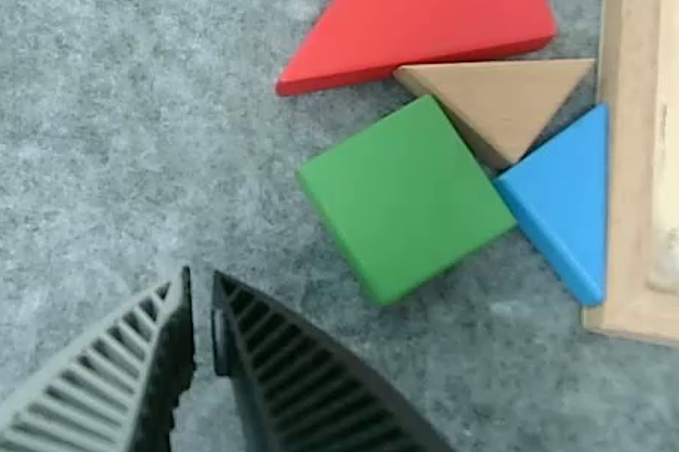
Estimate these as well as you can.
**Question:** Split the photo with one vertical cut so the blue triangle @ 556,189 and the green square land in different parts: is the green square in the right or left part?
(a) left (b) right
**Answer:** a

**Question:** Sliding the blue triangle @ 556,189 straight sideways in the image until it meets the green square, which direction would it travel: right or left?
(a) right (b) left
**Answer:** b

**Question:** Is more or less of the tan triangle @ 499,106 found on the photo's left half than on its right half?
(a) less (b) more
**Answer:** a

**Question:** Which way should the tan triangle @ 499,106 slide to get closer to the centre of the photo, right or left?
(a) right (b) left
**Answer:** b

